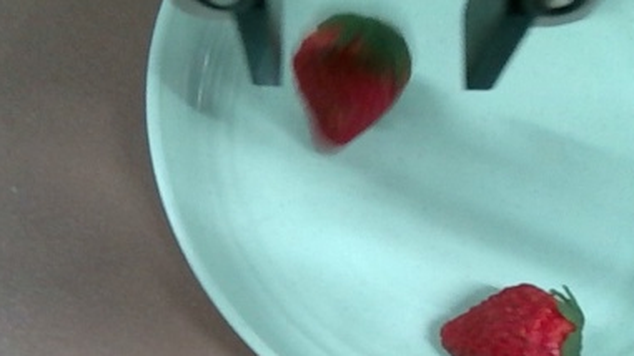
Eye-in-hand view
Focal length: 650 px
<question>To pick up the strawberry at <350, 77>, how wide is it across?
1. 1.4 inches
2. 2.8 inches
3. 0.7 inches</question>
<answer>1</answer>
